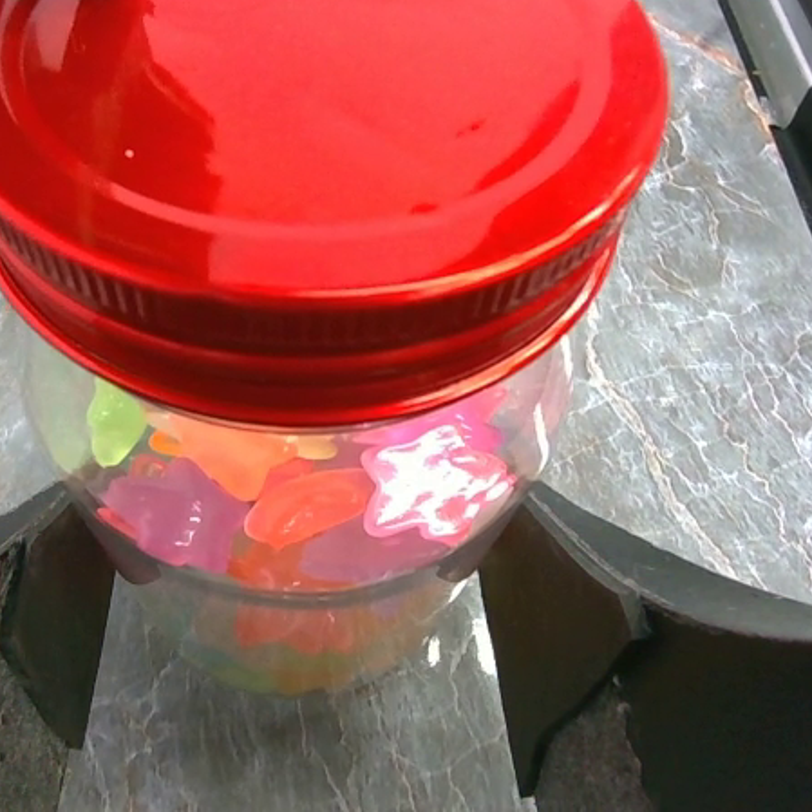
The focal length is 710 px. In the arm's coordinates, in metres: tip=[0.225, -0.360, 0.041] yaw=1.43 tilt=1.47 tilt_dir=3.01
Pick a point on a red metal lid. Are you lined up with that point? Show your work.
Red metal lid: at (299, 143)
Where the gripper would land, going straight down: (301, 469)
Gap right in the image ≈ 0.009 m
Gap up in the image ≈ -0.023 m (as if seen from straight overhead; perspective puts the point's pixel above the landing spot)
Image right, in the arm's axes = (cos(yaw), sin(yaw)) = (cos(1.43), sin(1.43)) = (0.140, 0.990)
Image up, in the arm's axes = (-sin(yaw), cos(yaw)) = (-0.990, 0.140)
Move = gap right × image right + gap up × image up = 0.009 × (0.140, 0.990) + (-0.023) × (-0.990, 0.140) = (0.024, 0.006) m
New position = tip + move = (0.225, -0.360) + (0.024, 0.006) = (0.249, -0.354) m
Distance to move = √(0.024² + 0.006²) = 0.025 m
Lined up (within 0.02 m)? 0.025 ≥ 0.02, so no
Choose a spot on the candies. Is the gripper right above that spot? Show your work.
Candies: at (317, 487)
Where the gripper would land, going straight down: (301, 469)
Gap right in the image ≈ 0.008 m
Gap up in the image ≈ -0.038 m
Image right, in the arm's axes = (cos(yaw), sin(yaw)) = (cos(1.43), sin(1.43)) = (0.140, 0.990)
Image up, in the arm's axes = (-sin(yaw), cos(yaw)) = (-0.990, 0.140)
Move = gap right × image right + gap up × image up = 0.008 × (0.140, 0.990) + (-0.038) × (-0.990, 0.140) = (0.039, 0.003) m
New position = tip + move = (0.225, -0.360) + (0.039, 0.003) = (0.264, -0.357) m
Distance to move = √(0.039² + 0.003²) = 0.039 m
Lined up (within 0.02 m)? 0.039 ≥ 0.02, so no
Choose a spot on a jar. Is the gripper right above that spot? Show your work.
Jar: at (299, 568)
Where the gripper would land, going straight down: (301, 469)
Gap right in the image ≈ 0.006 m
Gap up in the image ≈ -0.043 m
Image right, in the arm's axes = (cos(yaw), sin(yaw)) = (cos(1.43), sin(1.43)) = (0.140, 0.990)
Image up, in the arm's axes = (-sin(yaw), cos(yaw)) = (-0.990, 0.140)
Move = gap right × image right + gap up × image up = 0.006 × (0.140, 0.990) + (-0.043) × (-0.990, 0.140) = (0.043, 0.000) m
New position = tip + move = (0.225, -0.360) + (0.043, 0.000) = (0.268, -0.360) m
Distance to move = √(0.043² + 0.000²) = 0.043 m
Lined up (within 0.02 m)? 0.043 ≥ 0.02, so no
